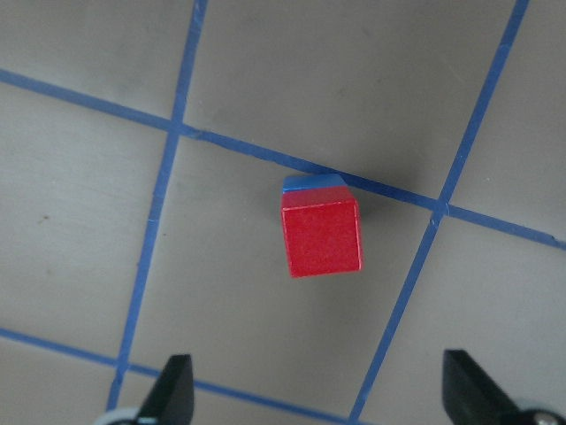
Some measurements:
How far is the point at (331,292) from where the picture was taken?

376 mm

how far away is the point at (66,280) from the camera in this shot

377 mm

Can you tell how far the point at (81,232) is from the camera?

364 mm

